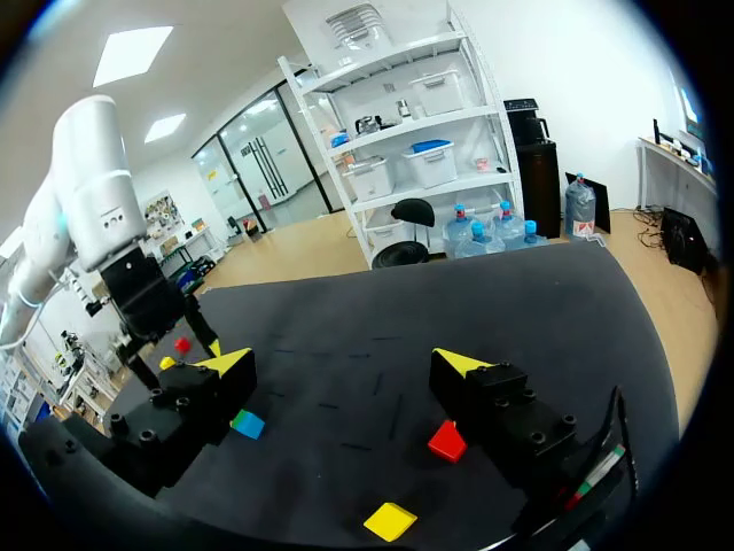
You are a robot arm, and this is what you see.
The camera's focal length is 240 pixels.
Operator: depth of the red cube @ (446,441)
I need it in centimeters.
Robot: About 15.9 centimeters.
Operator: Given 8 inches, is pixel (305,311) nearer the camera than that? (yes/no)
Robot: No
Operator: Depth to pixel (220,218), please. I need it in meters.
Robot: About 4.555 meters.
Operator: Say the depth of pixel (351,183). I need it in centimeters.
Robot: Somewhere near 151.1 centimeters.
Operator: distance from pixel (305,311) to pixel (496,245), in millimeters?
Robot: Roughly 937 millimeters.
